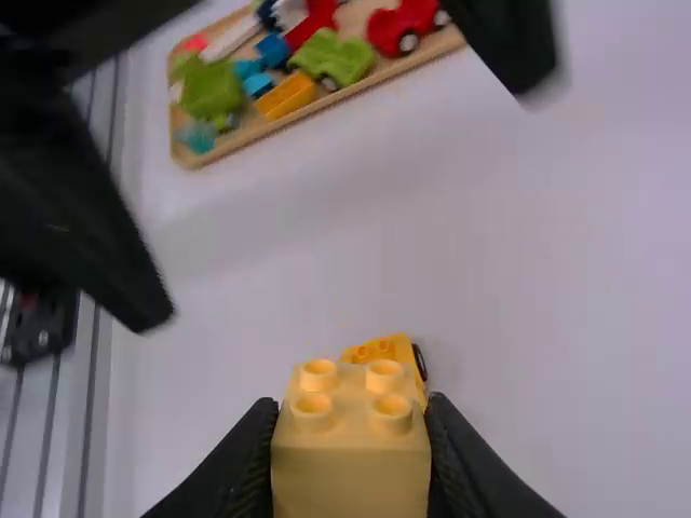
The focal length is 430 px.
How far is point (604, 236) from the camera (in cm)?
30.9
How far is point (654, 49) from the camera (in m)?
0.370
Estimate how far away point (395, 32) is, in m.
0.444
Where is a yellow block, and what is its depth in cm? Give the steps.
Position in the image: (296, 91)
Edge pixels: (264, 115), (311, 80)
Apparent span = sqrt((311 - 264)^2 + (115 - 80)^2) = 59 px
True span: about 6.5 cm
Depth = focal length * true span / apparent span = 430 * 6.5 / 59 = 47.4 cm
